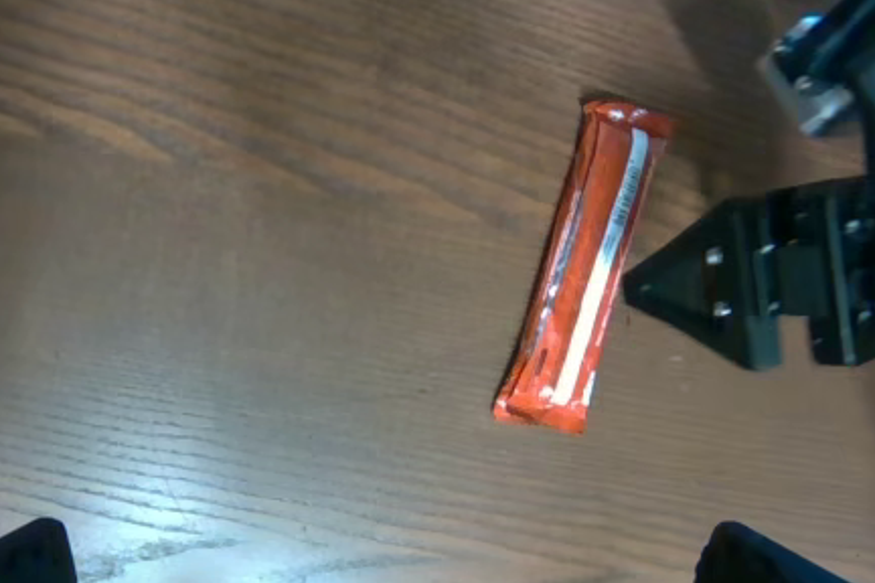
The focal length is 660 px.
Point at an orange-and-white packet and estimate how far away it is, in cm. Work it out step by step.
Location: (545, 393)
Endpoints: (537, 424), (631, 106)
Size in pixels = √((631 − 537)² + (424 − 106)²) = 332 px
Physical size ≈ 17.8 cm
Distance = focal length × physical size ÷ size in pixels = 660 × 17.8 ÷ 332 = 35.4 cm
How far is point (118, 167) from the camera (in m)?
0.316
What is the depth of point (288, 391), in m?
0.338
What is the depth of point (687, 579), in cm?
39.1
